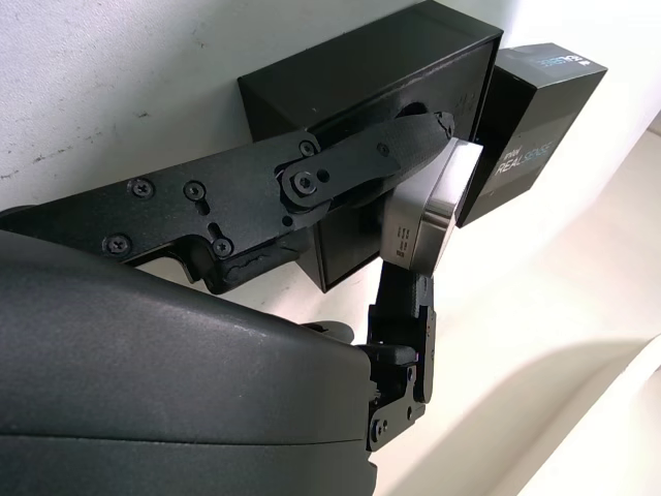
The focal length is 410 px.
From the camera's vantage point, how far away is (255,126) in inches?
5.64

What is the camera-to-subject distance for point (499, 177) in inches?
9.48

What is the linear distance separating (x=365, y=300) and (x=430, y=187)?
0.223 meters

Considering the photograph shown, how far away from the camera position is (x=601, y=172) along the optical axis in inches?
28.71

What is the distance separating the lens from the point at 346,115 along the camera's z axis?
12.2cm

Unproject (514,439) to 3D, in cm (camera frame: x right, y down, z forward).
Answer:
(35.1, 38.0, 80.1)

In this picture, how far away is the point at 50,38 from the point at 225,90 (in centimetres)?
4.9

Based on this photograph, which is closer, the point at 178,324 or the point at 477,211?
the point at 178,324

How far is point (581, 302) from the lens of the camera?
0.939 metres

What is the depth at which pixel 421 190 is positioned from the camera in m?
0.127

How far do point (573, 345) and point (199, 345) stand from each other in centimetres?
102.7

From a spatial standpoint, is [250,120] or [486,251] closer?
[250,120]

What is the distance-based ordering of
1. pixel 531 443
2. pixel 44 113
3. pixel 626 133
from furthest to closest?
1. pixel 531 443
2. pixel 626 133
3. pixel 44 113

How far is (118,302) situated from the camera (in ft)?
0.186

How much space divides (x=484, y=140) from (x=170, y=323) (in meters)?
0.206

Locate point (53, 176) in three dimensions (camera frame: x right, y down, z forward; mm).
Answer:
(-81, -21, 114)

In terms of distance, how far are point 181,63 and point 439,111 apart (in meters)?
0.091

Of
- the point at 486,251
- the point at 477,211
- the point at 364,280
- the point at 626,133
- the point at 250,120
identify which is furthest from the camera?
the point at 626,133

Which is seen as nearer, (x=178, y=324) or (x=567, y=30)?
(x=178, y=324)

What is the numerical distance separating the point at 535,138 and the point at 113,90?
22.2 centimetres

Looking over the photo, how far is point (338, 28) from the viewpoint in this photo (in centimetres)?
14.6

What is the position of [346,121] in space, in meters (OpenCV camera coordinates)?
(0.002, -0.039, 0.123)

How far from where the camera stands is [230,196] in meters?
0.087
